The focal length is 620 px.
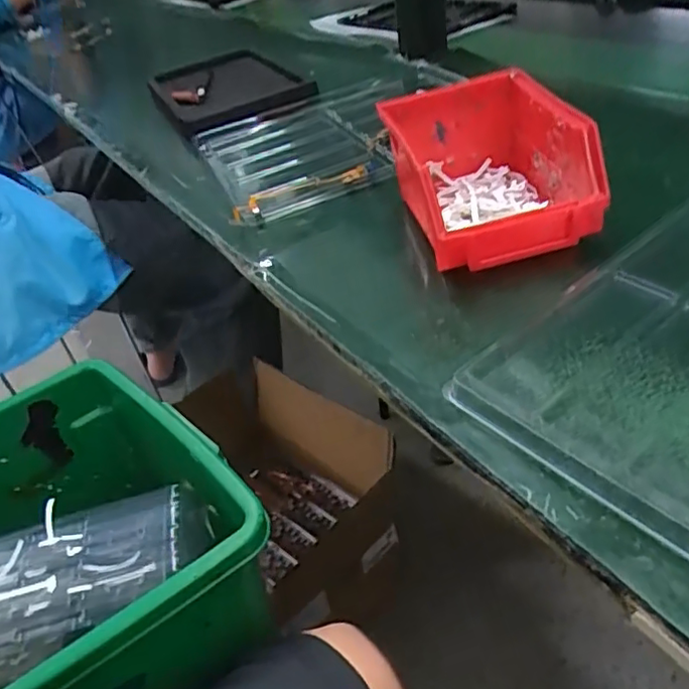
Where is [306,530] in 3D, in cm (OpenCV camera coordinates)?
(-5.7, 28.3, 94.2)

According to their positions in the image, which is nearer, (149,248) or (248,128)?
(248,128)

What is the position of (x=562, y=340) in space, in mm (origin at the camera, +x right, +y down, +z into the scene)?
(117, -2, 331)

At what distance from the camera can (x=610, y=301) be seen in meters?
0.35

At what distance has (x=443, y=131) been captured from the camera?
0.47 metres

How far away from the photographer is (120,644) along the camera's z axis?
1.316ft

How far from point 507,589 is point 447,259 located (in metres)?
0.80

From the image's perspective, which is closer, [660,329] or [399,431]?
[660,329]

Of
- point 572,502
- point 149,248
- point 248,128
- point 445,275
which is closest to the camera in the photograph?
point 572,502

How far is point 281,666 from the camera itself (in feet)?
1.43

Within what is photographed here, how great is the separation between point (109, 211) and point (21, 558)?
2.183 feet

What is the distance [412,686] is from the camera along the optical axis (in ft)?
2.81

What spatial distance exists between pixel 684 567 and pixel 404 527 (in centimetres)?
84.2

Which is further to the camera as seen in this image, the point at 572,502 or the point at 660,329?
the point at 660,329

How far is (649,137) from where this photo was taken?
1.580ft

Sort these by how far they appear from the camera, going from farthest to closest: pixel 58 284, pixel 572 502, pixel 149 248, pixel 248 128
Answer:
pixel 149 248
pixel 58 284
pixel 248 128
pixel 572 502

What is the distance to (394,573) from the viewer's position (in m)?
0.96

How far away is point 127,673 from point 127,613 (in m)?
0.09

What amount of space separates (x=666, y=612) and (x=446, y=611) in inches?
31.40

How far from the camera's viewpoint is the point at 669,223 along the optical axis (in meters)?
0.40

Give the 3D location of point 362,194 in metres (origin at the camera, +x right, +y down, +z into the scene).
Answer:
(0.015, -0.125, 0.518)

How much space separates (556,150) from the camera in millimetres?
407

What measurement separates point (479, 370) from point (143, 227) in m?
0.80
